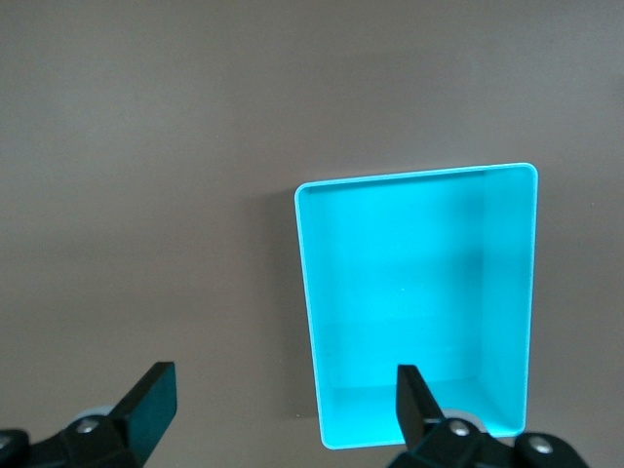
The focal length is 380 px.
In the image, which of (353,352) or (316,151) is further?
(353,352)

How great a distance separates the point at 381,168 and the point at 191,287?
0.295 meters

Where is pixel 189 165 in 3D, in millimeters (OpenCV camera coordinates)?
(-156, -88, 471)

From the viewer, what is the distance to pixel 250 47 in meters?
0.438

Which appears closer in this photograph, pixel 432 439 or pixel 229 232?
pixel 432 439

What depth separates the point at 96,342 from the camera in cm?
53.0

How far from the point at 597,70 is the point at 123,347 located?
2.308ft

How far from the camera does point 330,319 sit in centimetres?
51.7

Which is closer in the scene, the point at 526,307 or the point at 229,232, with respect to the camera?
the point at 526,307

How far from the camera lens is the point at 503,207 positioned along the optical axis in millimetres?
428

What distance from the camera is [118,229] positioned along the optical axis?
492 millimetres

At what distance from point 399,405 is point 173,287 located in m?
0.429

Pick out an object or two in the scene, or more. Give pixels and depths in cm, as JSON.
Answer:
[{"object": "bin", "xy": [419, 303], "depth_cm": 50.8}]

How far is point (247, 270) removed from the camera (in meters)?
0.502

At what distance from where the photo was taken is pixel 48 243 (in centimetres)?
49.7

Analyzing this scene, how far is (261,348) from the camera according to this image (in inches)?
20.78

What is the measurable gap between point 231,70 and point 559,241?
1.523 feet

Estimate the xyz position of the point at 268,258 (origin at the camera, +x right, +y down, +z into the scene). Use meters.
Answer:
(-0.060, 0.031, 0.497)
